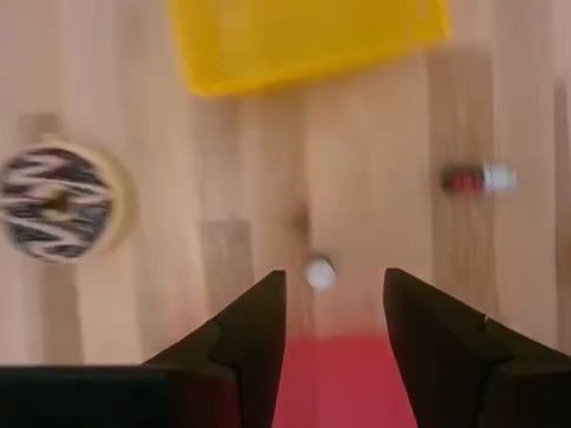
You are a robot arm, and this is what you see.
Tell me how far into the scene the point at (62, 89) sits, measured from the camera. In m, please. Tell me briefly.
I'd estimate 0.287 meters.
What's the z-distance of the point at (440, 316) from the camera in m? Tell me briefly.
Estimated at 0.074 meters.
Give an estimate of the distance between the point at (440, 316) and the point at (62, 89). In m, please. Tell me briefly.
Around 0.307 meters, point to point.
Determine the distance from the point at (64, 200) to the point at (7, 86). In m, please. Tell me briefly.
They're about 0.103 meters apart.
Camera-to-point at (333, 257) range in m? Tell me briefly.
Around 0.284 meters.
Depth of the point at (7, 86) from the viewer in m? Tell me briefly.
The depth is 0.288 meters.
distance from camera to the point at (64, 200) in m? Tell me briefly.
About 0.262 meters from the camera.
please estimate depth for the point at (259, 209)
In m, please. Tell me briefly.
Estimated at 0.285 meters.
